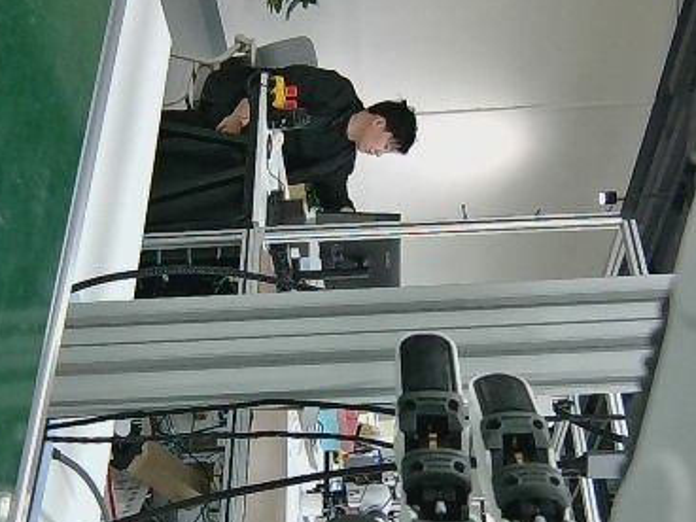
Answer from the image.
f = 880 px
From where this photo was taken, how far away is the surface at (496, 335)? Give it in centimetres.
44.5 cm
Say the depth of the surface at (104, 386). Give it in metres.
0.439 m
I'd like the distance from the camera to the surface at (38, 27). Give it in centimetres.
34.9 cm
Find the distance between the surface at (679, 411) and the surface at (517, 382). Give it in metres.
0.181 m
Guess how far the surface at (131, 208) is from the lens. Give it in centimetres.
139.5 cm
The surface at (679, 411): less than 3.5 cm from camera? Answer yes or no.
No
